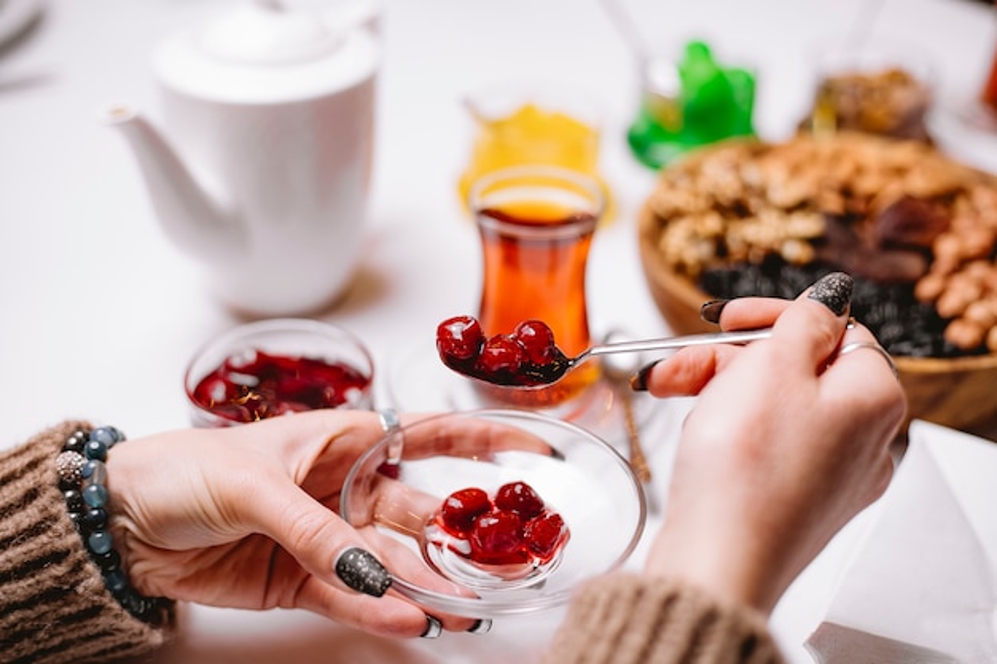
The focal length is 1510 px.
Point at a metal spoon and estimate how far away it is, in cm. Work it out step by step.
Pixel: (620, 347)
Edge pixels: (470, 376), (770, 328)
Apparent size = √((770 − 470)² + (376 − 328)²) = 304 px
Real size ≈ 9.9 cm
Distance = focal length × real size / apparent size = 1510 × 9.9 / 304 = 49.2 cm
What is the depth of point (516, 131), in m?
0.727
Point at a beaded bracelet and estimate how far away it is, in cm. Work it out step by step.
Pixel: (96, 515)
Edge pixels: (74, 432), (145, 621)
Apparent size = √((145 − 74)² + (621 − 432)²) = 202 px
Real size ≈ 6.4 cm
Distance = focal length × real size / apparent size = 1510 × 6.4 / 202 = 47.8 cm
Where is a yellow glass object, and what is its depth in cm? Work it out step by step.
Pixel: (532, 144)
Edge pixels: (473, 142), (598, 147)
Apparent size = √((598 − 473)² + (147 − 142)²) = 125 px
Real size ≈ 5.9 cm
Distance = focal length × real size / apparent size = 1510 × 5.9 / 125 = 71.3 cm
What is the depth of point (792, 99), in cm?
85.0
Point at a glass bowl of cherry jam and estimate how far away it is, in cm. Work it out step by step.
Pixel: (494, 508)
Edge pixels: (341, 502), (644, 515)
Apparent size = √((644 − 341)² + (515 − 502)²) = 303 px
Real size ≈ 10.0 cm
Distance = focal length × real size / apparent size = 1510 × 10.0 / 303 = 49.8 cm
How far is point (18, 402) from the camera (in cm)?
59.9
